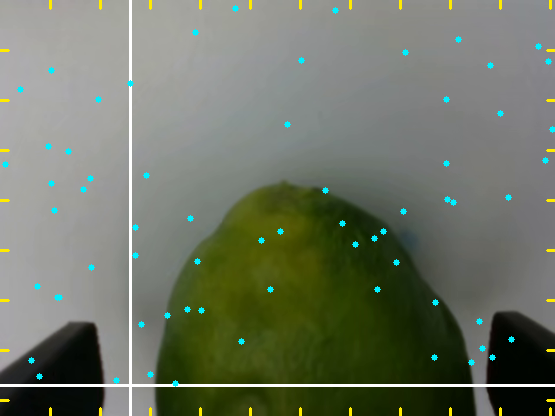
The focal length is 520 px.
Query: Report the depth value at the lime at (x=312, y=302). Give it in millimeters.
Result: 87
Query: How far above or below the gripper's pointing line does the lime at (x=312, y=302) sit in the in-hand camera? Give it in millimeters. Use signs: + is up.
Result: 27
